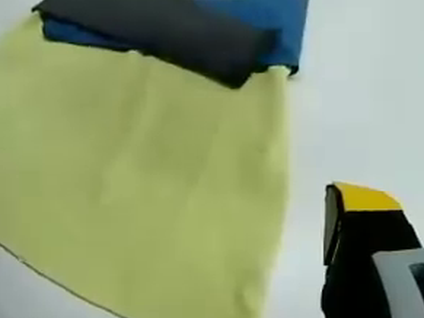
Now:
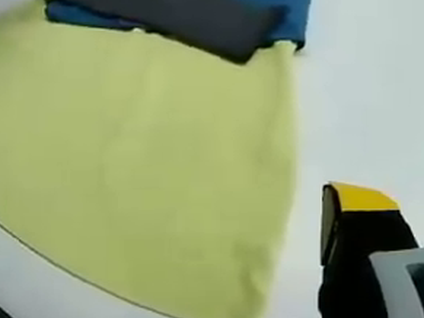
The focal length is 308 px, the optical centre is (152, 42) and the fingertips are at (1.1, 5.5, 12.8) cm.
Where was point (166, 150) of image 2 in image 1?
[162, 172]
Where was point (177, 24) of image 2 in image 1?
[172, 45]
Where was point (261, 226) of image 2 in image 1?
[254, 246]
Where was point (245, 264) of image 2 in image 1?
[238, 283]
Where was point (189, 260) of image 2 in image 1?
[183, 278]
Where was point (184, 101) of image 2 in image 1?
[179, 124]
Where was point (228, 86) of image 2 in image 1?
[222, 110]
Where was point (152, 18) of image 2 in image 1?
[148, 39]
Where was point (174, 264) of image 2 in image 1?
[168, 282]
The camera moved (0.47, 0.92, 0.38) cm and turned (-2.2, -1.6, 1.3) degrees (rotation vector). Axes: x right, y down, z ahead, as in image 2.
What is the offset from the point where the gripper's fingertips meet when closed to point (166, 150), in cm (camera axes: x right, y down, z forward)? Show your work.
Same point in image 1: (162, 172)
Lens distortion: small
Without the rotation = (162, 172) rotated by (2.2, 1.6, -1.3) degrees = (173, 158)
Shift in y = 158 - 150 = 8 px, too small to triangulate
Depth: about 20.9 cm
Right of the camera: about 1.0 cm
Down from the camera: about 7.7 cm
From the fingertips = (right, down, depth) - fingertips = (1.0, 7.7, 20.9) - (1.1, 5.5, 12.8) = (-0.1, 2.2, 8.1) cm
Would the fingertips close on that exact spot? no
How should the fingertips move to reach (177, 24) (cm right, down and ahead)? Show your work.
Same point in image 1: (172, 45)
Lens distortion: small
Without the rotation = (172, 45) rotated by (2.2, 1.6, -1.3) degrees = (181, 33)
Shift in y = 33 - 24 = 9 px, too small to triangulate
Depth: about 30.6 cm
Right of the camera = (x - centre x) * depth / focal length = (177 - 152) * 30.6 / 308 = 2.5 cm
Down from the camera = (y - centre y) * depth / focal length = (24 - 42) * 30.6 / 308 = -1.8 cm
From the fingertips = (right, down, depth) - fingertips = (2.5, -1.8, 30.6) - (1.1, 5.5, 12.8) = (1.4, -7.3, 17.8) cm
Would the fingertips close on that exact spot? no
